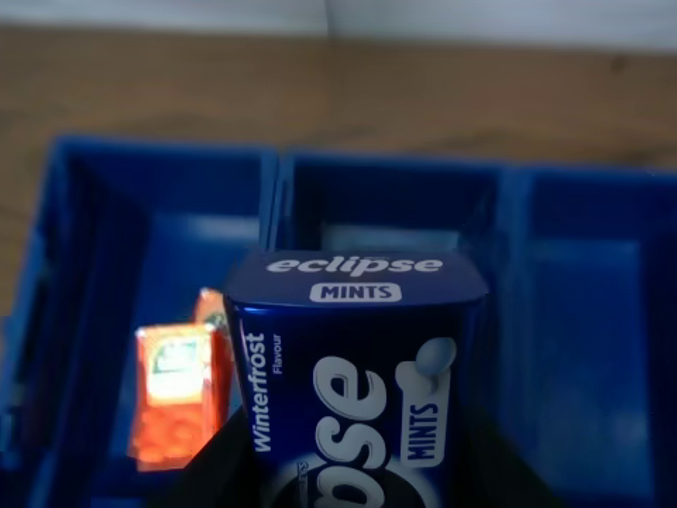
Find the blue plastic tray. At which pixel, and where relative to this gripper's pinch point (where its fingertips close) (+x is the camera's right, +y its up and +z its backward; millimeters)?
[626, 282], offset (155, 15, -148)

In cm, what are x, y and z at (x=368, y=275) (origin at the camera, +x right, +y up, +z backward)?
(0.5, -0.3, -7.2)

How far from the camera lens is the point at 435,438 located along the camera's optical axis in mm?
67

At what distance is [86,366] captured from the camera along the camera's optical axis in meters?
0.221

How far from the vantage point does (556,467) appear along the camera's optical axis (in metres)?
0.226

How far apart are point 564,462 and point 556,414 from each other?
0.077 ft

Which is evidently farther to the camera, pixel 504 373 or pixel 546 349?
pixel 546 349

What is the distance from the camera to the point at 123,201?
24.1 cm

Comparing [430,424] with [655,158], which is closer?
[430,424]

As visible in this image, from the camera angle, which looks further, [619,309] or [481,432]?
[619,309]

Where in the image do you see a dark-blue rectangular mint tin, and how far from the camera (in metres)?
(358, 352), 0.064 metres

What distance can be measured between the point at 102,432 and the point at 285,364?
0.214 metres

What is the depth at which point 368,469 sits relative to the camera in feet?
0.226

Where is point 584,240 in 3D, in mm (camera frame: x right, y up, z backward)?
(139, 8, -250)

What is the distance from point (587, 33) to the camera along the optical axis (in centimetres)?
27.2

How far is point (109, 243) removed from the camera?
0.233 meters

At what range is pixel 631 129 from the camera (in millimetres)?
275

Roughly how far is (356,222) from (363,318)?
19.1cm

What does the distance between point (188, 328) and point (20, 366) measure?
0.206ft
